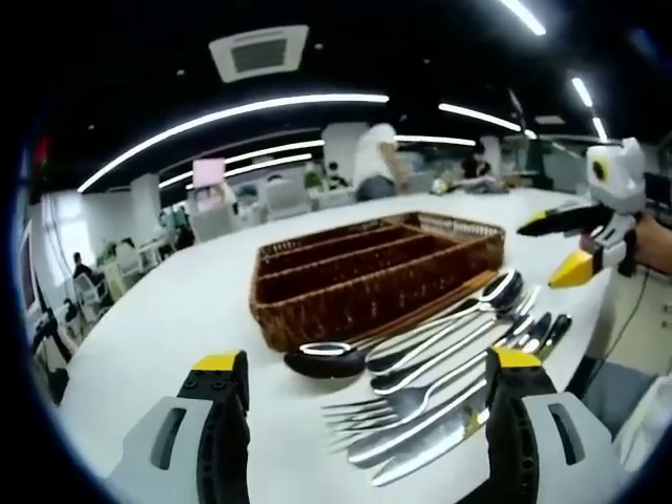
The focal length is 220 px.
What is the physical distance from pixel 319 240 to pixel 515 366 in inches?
15.36

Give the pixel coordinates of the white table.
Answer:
[158, 326]

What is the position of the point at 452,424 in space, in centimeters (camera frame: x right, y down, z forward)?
(5.8, 10.1, 9.8)

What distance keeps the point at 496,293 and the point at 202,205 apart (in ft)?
10.19

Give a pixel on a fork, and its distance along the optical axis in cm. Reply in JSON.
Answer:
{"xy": [394, 404], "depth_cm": 12.3}

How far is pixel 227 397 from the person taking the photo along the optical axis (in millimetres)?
61

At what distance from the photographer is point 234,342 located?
0.673 ft

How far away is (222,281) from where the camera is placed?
0.38 meters

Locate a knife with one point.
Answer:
[420,449]

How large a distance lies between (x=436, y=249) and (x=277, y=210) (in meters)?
2.04

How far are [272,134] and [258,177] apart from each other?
0.79m

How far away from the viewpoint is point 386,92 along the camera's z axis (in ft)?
9.16

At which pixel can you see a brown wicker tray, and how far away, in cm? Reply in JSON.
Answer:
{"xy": [347, 315], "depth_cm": 20.6}

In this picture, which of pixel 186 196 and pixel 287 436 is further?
pixel 186 196

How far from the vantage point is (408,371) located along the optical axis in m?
0.15

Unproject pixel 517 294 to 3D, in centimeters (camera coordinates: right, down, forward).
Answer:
(17.2, 3.8, 19.2)

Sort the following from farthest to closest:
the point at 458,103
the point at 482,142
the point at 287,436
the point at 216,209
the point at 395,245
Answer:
the point at 482,142
the point at 458,103
the point at 216,209
the point at 395,245
the point at 287,436

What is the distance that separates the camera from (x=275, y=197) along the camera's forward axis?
2.05 metres

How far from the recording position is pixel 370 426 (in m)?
0.11

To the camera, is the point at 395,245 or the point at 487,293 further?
the point at 395,245

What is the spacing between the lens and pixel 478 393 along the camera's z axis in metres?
0.11
